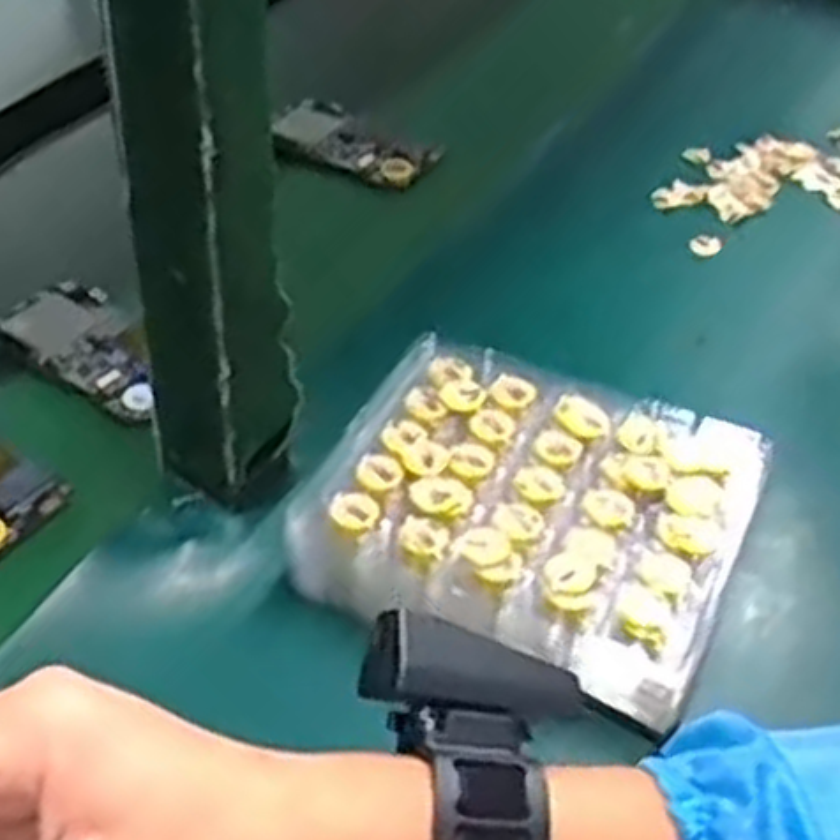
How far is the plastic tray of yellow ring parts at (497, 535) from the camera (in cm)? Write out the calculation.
Edges: (312, 475), (714, 632)
Real size: about 19.0 cm
Size in the image = sqrt((714 - 312)^2 + (632 - 475)^2) = 432 px
Focal length: about 1270 px
Distance = focal length * real size / size in the image = 1270 * 19.0 / 432 = 55.9 cm
